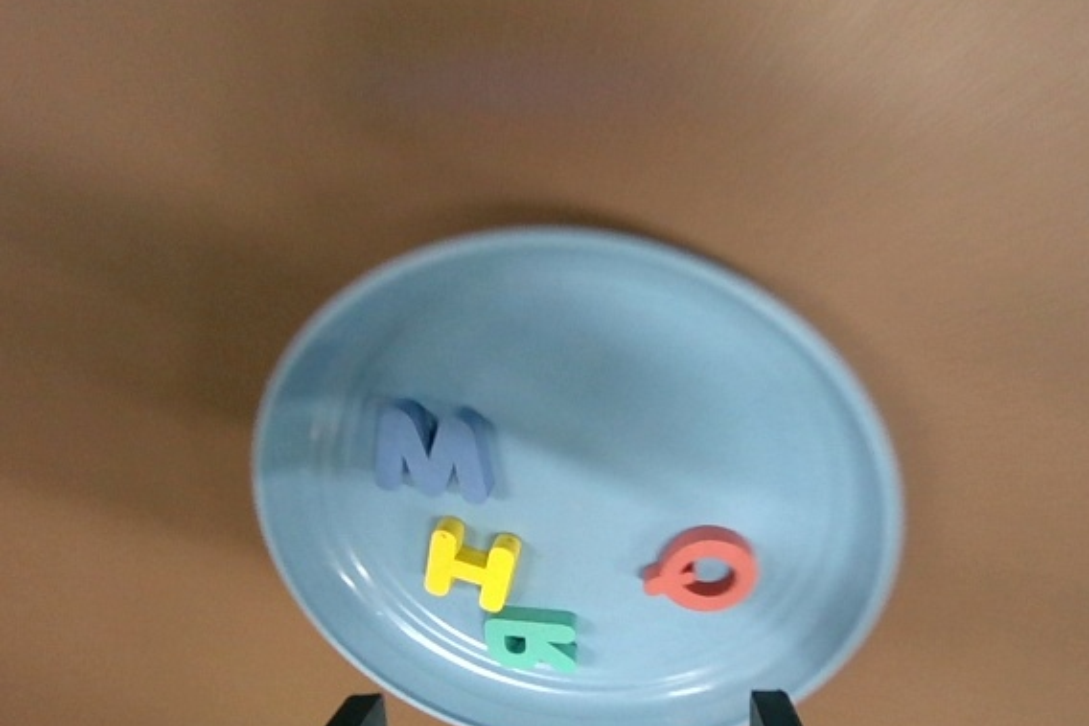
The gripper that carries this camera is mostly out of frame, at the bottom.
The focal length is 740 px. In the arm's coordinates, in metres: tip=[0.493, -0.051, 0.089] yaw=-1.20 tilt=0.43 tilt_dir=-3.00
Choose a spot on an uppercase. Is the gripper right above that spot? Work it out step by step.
Uppercase: pixel (503, 573)
Where the gripper would land: (610, 487)
Offset right in the image ≈ -0.036 m
Offset up in the image ≈ -0.033 m
Image right, in the arm's axes = (cos(yaw), sin(yaw)) = (cos(-1.20), sin(-1.20)) = (0.362, -0.932)
Image up, in the arm's axes = (-sin(yaw), cos(yaw)) = (0.932, 0.362)
Move = offset right × image right + offset up × image up = -0.036 × (0.362, -0.932) + (-0.033) × (0.932, 0.362) = (-0.044, 0.022) m
Target = tip + move = (0.493, -0.051) + (-0.044, 0.022) = (0.449, -0.029) m
Distance to move = √((-0.044)² + 0.022²) = 0.049 m
Lined up (within 0.02 m)? 0.049 ≥ 0.02, so no
